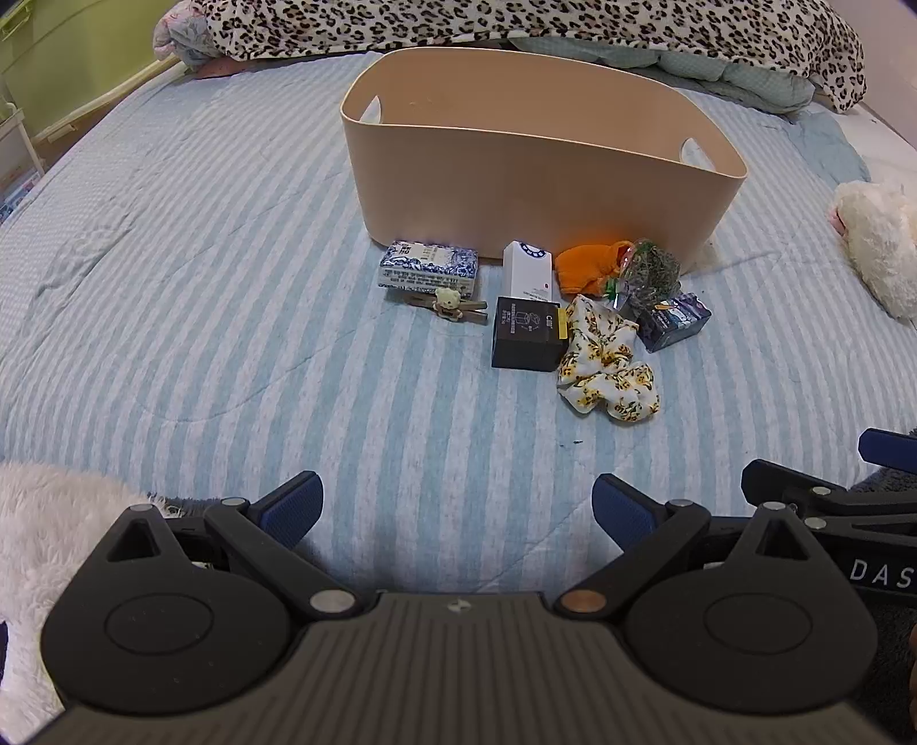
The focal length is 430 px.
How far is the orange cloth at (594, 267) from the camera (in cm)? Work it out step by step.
Physical size: about 3.8 cm
Edge pixels: (592, 243), (597, 296)
Size in pixels = sqrt((597 - 592)^2 + (296 - 243)^2) = 53 px
Distance = focal length * physical size / size in pixels = 430 * 3.8 / 53 = 30.8 cm
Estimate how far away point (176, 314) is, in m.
0.29
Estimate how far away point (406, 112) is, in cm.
36.8
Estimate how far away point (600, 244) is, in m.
0.28
